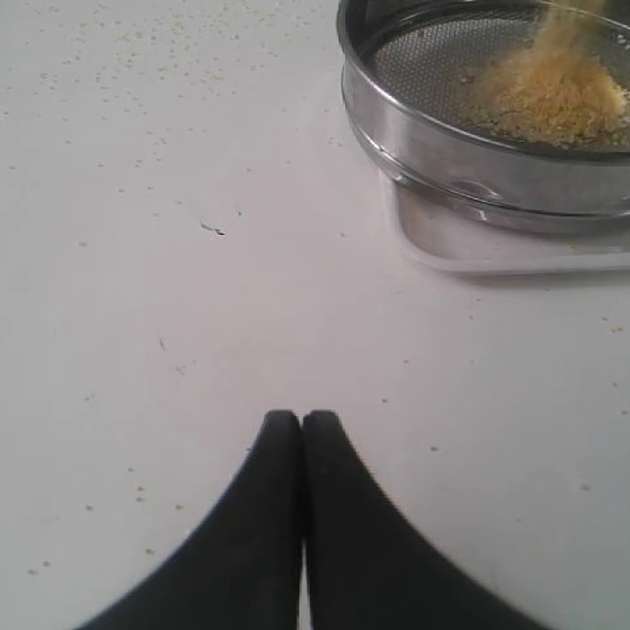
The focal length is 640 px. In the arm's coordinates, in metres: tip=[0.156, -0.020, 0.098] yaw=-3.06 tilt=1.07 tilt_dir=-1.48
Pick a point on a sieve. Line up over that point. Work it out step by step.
Sieve: at (490, 172)
Spot straight below the gripper: (300, 617)
Offset right in the image ≈ 0.081 m
Offset up in the image ≈ 0.161 m
Image right, in the arm's axes = (cos(yaw), sin(yaw)) = (cos(-3.06), sin(-3.06)) = (-0.997, -0.082)
Image up, in the arm's axes = (-sin(yaw), cos(yaw)) = (0.082, -0.997)
Move = offset right × image right + offset up × image up = 0.081 × (-0.997, -0.082) + 0.161 × (0.082, -0.997) = (-0.068, -0.167) m
Goal = tip + move = (0.156, -0.020) + (-0.068, -0.167) = (0.088, -0.187) m
Distance to move = √((-0.068)² + (-0.167)²) = 0.180 m
Lined up to begin with (within 0.02 m)? 0.180 ≥ 0.02, so no
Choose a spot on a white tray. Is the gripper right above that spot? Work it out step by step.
White tray: at (529, 244)
Spot straight below the gripper: (300, 617)
Offset right in the image ≈ 0.107 m
Offset up in the image ≈ 0.158 m
Image right, in the arm's axes = (cos(yaw), sin(yaw)) = (cos(-3.06), sin(-3.06)) = (-0.997, -0.082)
Image up, in the arm's axes = (-sin(yaw), cos(yaw)) = (0.082, -0.997)
Move = offset right × image right + offset up × image up = 0.107 × (-0.997, -0.082) + 0.158 × (0.082, -0.997) = (-0.094, -0.166) m
Goal = tip + move = (0.156, -0.020) + (-0.094, -0.166) = (0.062, -0.186) m
Distance to move = √((-0.094)² + (-0.166)²) = 0.191 m
Lined up (within 0.02 m)? 0.191 ≥ 0.02, so no
